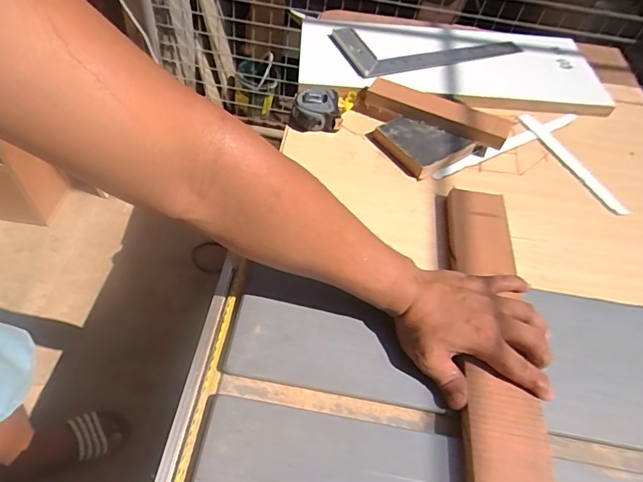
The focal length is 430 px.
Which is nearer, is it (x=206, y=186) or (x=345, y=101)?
(x=206, y=186)

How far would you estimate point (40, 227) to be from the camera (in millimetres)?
1392

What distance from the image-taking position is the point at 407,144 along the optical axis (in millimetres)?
608

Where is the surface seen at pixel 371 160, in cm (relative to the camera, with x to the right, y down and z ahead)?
(7.0, -11.5, 61.6)

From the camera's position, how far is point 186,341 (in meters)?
1.273

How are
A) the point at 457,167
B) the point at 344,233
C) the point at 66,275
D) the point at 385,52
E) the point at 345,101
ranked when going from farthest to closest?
1. the point at 66,275
2. the point at 385,52
3. the point at 345,101
4. the point at 457,167
5. the point at 344,233

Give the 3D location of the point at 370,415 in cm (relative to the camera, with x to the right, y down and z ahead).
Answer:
(4.5, 16.4, 40.6)

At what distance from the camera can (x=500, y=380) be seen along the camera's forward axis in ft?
1.334

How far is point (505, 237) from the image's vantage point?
20.36 inches

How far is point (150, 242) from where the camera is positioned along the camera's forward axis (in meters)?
1.454

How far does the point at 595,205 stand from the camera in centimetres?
58.8

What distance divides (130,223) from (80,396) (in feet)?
1.974

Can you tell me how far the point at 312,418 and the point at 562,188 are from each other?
1.510 feet

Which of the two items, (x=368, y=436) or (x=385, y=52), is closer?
(x=368, y=436)

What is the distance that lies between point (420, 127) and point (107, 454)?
3.429 ft

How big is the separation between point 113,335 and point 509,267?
1.129 metres

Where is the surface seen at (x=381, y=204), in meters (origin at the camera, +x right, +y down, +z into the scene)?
(0.076, -0.047, 0.563)

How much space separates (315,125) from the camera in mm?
627

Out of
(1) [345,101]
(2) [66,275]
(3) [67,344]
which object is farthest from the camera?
(2) [66,275]

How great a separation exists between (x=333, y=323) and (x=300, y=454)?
131 mm

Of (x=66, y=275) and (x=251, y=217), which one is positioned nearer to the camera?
(x=251, y=217)

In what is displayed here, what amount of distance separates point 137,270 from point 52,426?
20.78 inches

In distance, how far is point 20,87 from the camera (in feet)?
0.679
